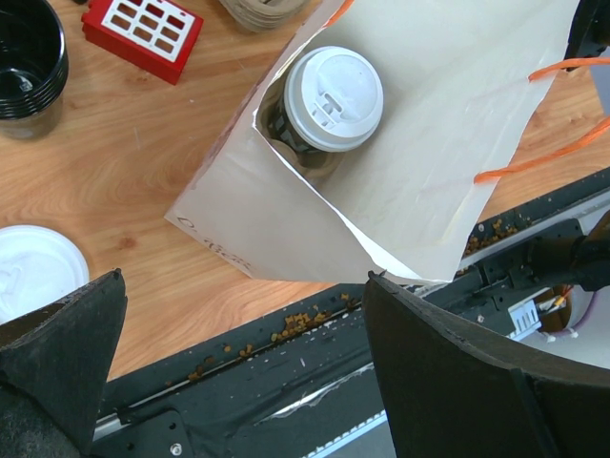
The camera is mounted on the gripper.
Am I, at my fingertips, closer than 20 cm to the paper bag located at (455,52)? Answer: no
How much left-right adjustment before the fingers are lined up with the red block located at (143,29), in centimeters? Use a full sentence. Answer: Centering the tool tip on the red block located at (143,29) calls for a sideways translation of 9.8 cm left.
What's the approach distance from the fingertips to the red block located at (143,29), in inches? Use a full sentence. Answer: Moving straight along its axis, the tool tip reaches the level of the red block located at (143,29) after 12.3 in.
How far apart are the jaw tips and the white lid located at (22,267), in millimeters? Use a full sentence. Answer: From the end effector fingertips to the white lid located at (22,267) it is 257 mm.
